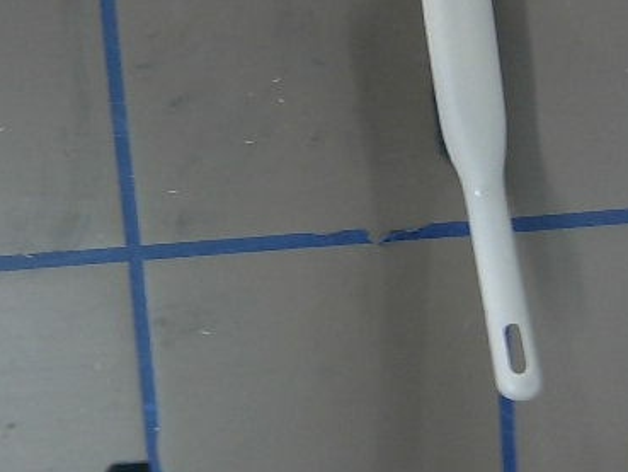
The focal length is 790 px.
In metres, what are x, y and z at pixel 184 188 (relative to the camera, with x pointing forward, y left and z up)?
(0.510, 0.083, 0.031)

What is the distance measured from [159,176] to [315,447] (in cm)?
20.8

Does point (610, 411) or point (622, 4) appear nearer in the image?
point (622, 4)

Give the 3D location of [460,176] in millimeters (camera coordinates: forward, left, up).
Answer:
(466, -87, 35)

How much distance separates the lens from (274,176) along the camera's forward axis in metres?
0.509

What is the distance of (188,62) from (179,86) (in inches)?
0.63

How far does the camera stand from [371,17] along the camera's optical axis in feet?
1.618

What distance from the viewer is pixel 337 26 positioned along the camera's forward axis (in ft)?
1.621

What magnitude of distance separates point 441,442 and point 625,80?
0.267m

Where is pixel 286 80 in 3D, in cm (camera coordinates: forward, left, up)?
(50.0, 1.7, 9.9)

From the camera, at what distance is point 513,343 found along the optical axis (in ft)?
1.487

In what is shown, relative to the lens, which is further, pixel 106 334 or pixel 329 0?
pixel 106 334

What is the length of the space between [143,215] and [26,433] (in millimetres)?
167

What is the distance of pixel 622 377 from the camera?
53.2 centimetres

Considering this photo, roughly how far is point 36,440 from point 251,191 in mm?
219

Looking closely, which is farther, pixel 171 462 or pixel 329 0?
pixel 171 462

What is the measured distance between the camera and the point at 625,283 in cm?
52.2

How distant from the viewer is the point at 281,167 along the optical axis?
50.8 centimetres

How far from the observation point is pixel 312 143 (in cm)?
50.6

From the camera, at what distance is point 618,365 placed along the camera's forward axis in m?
0.531

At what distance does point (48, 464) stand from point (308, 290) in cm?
21.0
